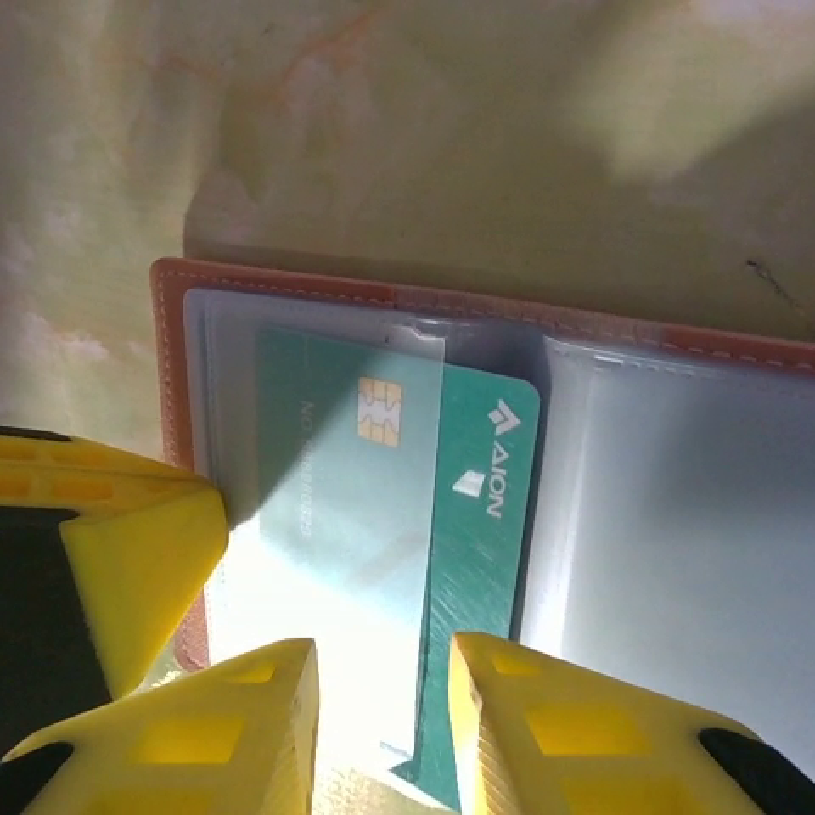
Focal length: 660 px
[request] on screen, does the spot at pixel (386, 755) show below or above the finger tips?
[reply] below
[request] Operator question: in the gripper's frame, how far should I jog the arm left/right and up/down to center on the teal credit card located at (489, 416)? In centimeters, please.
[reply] right: 1.7, up: 2.8
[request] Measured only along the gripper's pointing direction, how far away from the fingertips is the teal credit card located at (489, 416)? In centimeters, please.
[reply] 2.4
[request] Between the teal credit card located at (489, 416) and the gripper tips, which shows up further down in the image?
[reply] the gripper tips
